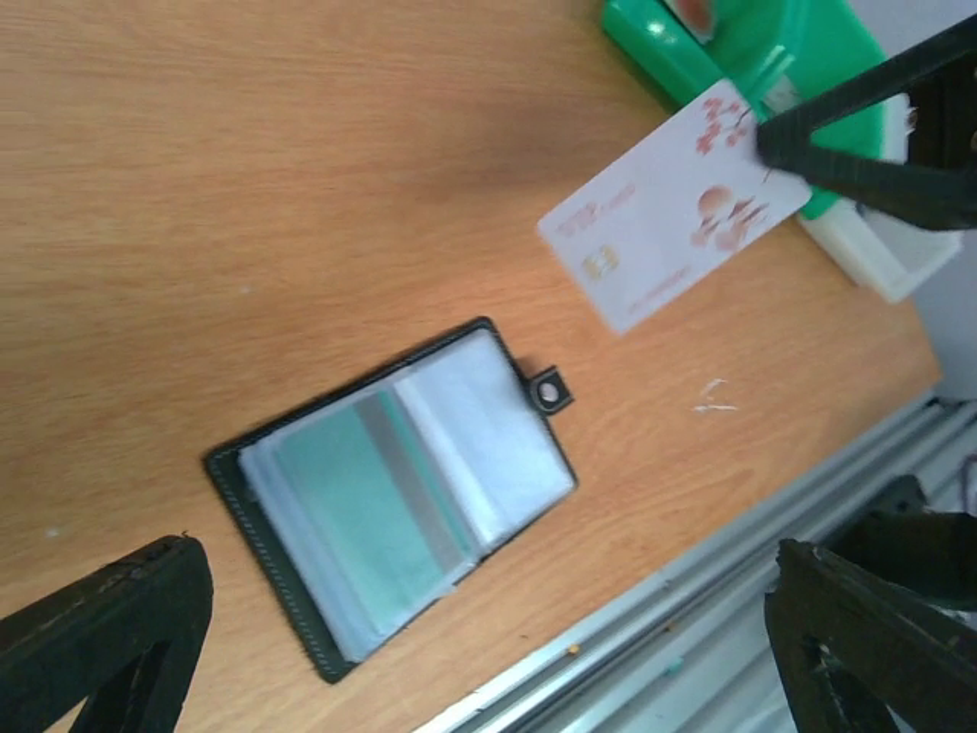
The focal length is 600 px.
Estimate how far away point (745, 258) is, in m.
0.469
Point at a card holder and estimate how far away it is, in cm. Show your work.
Pixel: (368, 497)
Edge pixels: (265, 570), (571, 401)
Span in pixels = √((571 − 265)² + (570 − 401)²) = 350 px
True span ≈ 16.0 cm
Depth = focal length × true span ÷ span in pixels = 600 × 16.0 ÷ 350 = 27.4 cm
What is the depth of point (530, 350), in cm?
33.2
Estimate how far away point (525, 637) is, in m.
0.286
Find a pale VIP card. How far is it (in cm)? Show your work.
Pixel: (690, 194)
Edge pixels: (577, 280), (755, 148)
Span in pixels = √((755 − 577)² + (280 − 148)²) = 222 px
True span ≈ 7.7 cm
Depth = focal length × true span ÷ span in pixels = 600 × 7.7 ÷ 222 = 20.8 cm
